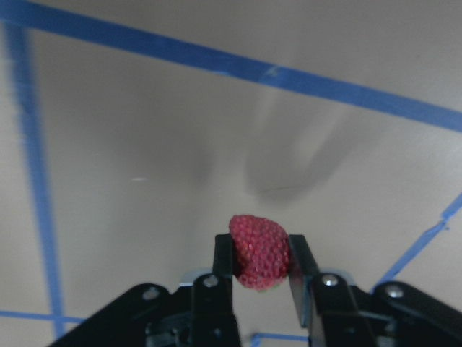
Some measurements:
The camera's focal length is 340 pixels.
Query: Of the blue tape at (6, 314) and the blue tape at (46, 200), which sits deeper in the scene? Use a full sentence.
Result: Of the blue tape at (6, 314) and the blue tape at (46, 200), the one sitting further away is the blue tape at (6, 314).
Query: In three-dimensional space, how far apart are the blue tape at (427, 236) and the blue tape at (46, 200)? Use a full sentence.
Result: Going straight from the blue tape at (427, 236) to the blue tape at (46, 200) covers 22.2 cm.
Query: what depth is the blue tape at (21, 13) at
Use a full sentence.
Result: The blue tape at (21, 13) sits 11.3 cm from the camera.
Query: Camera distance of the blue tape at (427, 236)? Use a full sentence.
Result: The camera sees the blue tape at (427, 236) at a depth of 21.1 cm.
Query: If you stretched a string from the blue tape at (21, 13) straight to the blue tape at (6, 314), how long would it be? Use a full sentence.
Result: The distance separating the blue tape at (21, 13) and the blue tape at (6, 314) is roughly 22.0 cm.
